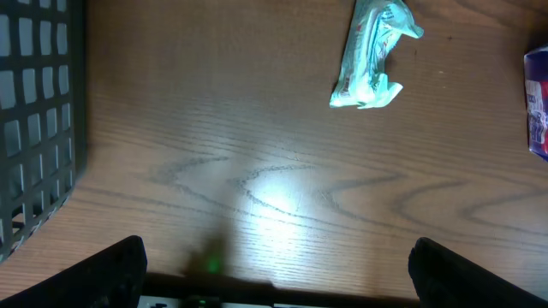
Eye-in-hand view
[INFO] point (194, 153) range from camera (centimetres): 33.8
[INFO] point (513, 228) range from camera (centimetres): 37.8
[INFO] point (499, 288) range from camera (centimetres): 6.1
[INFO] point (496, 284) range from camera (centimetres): 6.3
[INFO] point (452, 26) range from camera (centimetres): 29.2
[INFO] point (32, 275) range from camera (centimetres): 39.8
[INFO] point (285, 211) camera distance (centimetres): 36.6
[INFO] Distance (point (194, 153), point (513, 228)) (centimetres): 43.9
